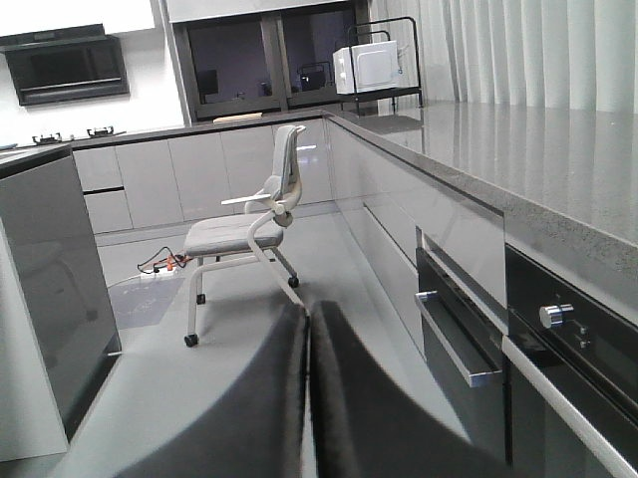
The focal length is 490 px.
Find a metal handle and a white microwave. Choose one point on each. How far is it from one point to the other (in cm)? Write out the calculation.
Metal handle: pixel (596, 443), depth ≈ 59.1 cm
White microwave: pixel (377, 72), depth ≈ 270.3 cm
Difference across the image ≈ 106.0 cm
Depth difference = 270.3 - 59.1 = 211.2 cm
Total distance = √(difference across the image² + depth difference²) = √(106.0² + 211.2²) = 236.3 cm
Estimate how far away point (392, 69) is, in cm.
271.6
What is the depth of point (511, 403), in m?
0.884
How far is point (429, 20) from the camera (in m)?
3.062
